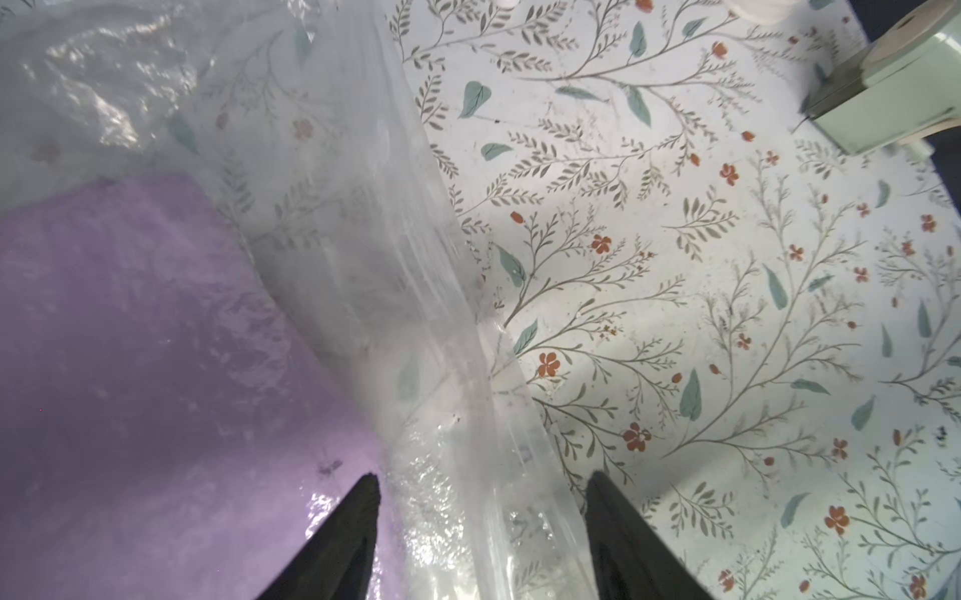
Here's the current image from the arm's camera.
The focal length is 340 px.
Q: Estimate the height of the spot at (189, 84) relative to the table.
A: Its height is 0.0 cm.
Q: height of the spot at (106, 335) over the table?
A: It's 6.5 cm up.
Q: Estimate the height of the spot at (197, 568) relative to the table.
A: Its height is 5.0 cm.
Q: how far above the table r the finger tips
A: The drop is 11.5 cm.
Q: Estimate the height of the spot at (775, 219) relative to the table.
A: Its height is 0.0 cm.
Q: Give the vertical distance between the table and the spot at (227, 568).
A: Its height is 4.8 cm.
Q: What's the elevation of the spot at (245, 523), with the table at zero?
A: Its height is 5.0 cm.
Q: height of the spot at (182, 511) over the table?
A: Its height is 5.2 cm.
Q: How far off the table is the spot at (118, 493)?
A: Its height is 5.5 cm.
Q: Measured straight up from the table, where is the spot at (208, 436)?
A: Its height is 5.6 cm.
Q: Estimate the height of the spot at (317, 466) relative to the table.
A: It's 4.9 cm up.
